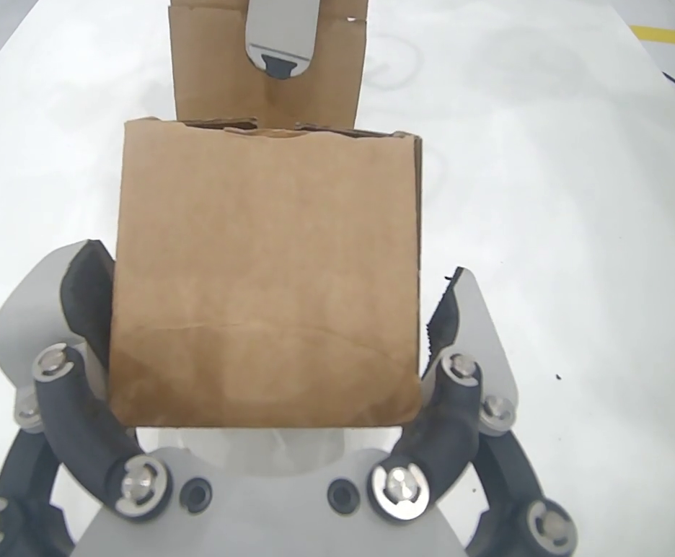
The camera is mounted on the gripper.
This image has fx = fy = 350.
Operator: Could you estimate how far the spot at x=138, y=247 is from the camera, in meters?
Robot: 0.081 meters.
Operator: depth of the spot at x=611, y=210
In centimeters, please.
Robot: 23.6 centimeters.
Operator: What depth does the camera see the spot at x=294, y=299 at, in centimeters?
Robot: 9.0 centimeters.
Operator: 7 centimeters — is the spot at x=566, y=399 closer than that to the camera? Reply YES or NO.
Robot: NO.
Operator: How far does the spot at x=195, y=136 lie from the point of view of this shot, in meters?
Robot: 0.082 meters.
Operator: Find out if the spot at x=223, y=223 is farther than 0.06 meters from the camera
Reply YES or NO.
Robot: YES.
